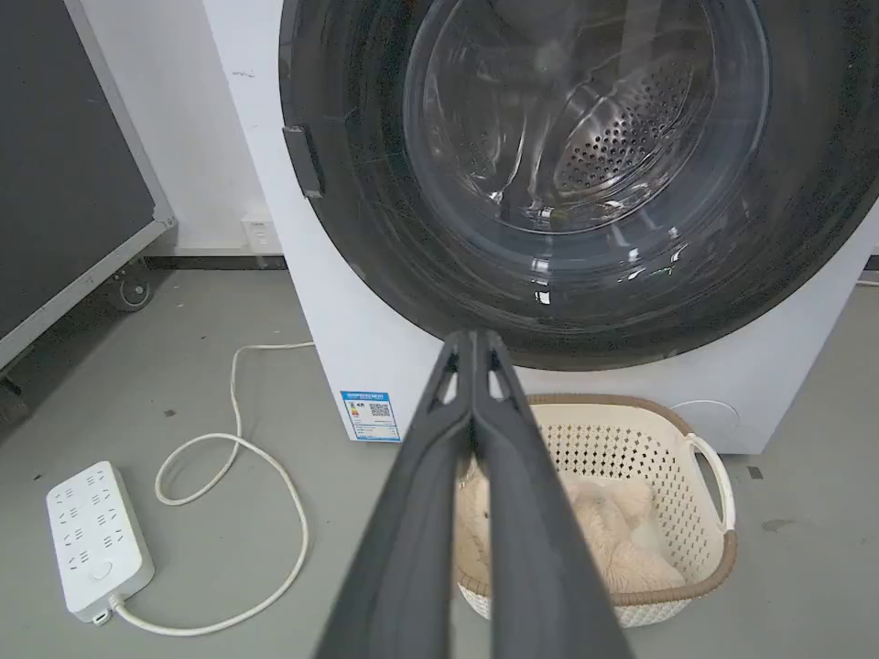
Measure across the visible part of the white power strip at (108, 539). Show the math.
Physical size ≈ 11.2 cm
Edges: (57, 558), (140, 528)
Size in pixels = sqrt((140 - 57)^2 + (558 - 528)^2) = 88 px
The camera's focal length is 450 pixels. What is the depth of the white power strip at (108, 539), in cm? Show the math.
Distance from the camera = focal length * physical size / size in pixels = 450 * 11.2 / 88 = 57.3 cm
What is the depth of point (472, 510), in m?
0.509
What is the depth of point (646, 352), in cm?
47.6
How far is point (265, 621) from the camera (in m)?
0.527
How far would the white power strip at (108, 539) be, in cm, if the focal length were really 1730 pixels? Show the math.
Distance from the camera = focal length * physical size / size in pixels = 1730 * 11.2 / 88 = 220.2 cm
